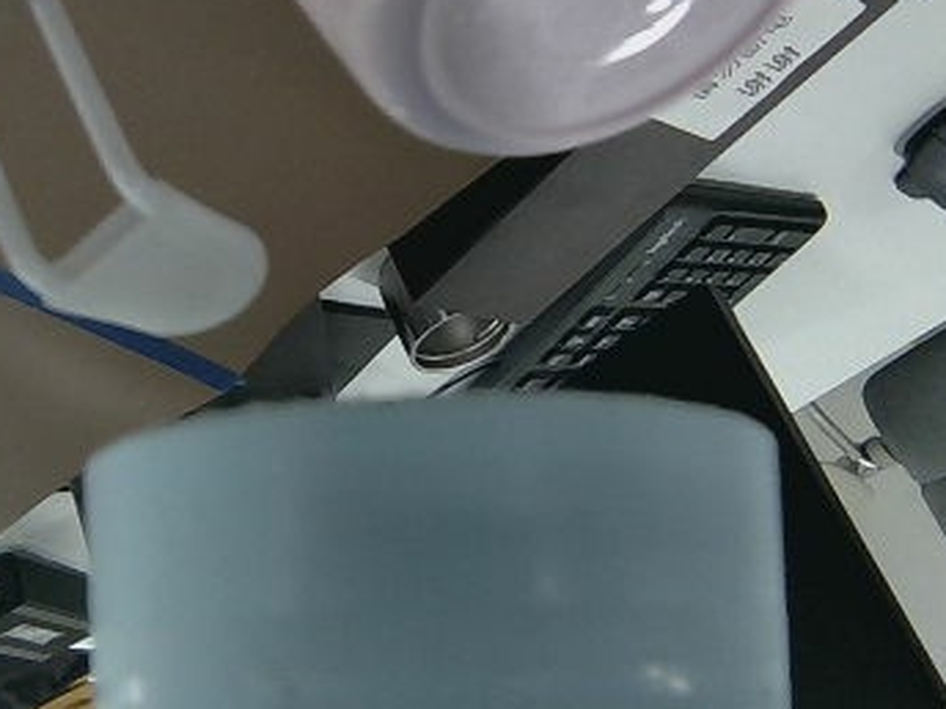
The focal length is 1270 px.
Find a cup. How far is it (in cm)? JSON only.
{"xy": [441, 660], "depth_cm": 10.0}
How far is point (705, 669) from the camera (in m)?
0.11
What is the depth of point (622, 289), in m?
0.72
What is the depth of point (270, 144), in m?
0.39
